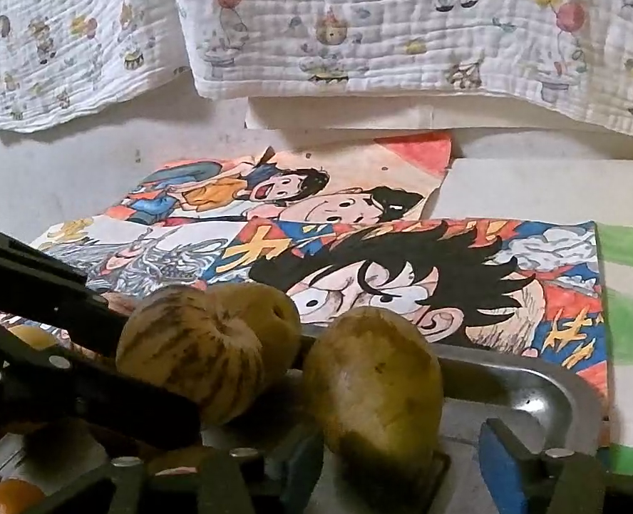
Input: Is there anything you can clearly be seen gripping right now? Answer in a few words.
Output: No, nothing clearly gripped
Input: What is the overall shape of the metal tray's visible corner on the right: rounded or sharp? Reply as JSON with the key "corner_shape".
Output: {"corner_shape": "rounded"}
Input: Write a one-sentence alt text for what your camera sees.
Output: Dark gripper parts frame a metal tray of fruit-like items in front of colorful cartoon prints, with patterned white cloth hanging above.
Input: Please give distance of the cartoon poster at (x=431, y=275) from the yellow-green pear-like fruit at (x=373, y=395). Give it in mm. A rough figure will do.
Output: 156 mm
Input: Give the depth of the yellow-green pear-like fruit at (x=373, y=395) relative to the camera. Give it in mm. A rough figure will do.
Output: 170 mm
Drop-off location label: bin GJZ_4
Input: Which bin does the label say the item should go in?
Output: Bin GJZ_4
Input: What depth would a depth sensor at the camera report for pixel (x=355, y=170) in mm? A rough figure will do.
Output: 515 mm
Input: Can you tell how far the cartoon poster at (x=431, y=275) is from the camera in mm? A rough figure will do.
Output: 314 mm
